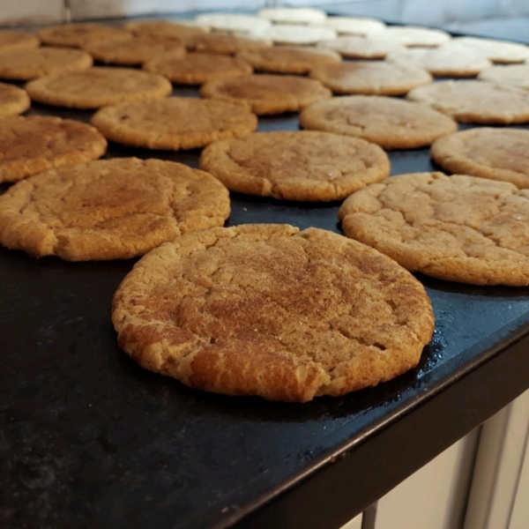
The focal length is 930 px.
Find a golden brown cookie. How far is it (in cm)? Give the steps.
Location: (271, 314)
Opposite edges: (112, 306), (432, 322)
Size in pixels = sqrt((432 - 112)^2 + (322 - 306)^2) = 320 px
Physical size: about 9.3 cm
Depth = focal length * physical size / size in pixels = 930 * 9.3 / 320 = 27.0 cm
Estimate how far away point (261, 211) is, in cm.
35.0
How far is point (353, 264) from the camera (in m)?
0.294
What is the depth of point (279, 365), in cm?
24.8
